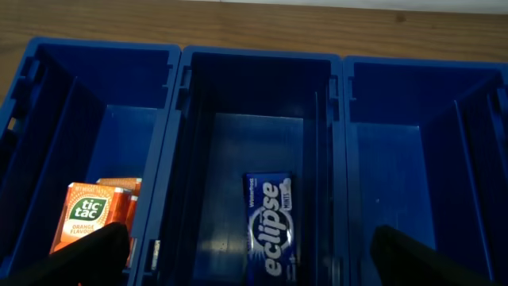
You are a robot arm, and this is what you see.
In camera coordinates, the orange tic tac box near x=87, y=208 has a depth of 16.3 cm.
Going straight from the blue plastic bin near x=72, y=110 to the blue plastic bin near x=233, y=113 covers 12.3 cm.
